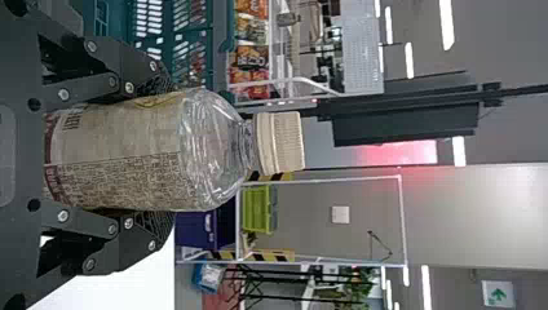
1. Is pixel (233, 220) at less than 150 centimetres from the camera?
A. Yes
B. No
B
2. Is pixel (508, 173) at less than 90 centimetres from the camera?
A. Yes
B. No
B
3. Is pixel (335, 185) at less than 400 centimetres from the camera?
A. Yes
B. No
A
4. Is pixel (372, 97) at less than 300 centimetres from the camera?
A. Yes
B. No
A
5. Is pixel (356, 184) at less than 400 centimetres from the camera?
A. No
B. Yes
B
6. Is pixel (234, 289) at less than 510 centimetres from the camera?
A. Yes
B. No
A
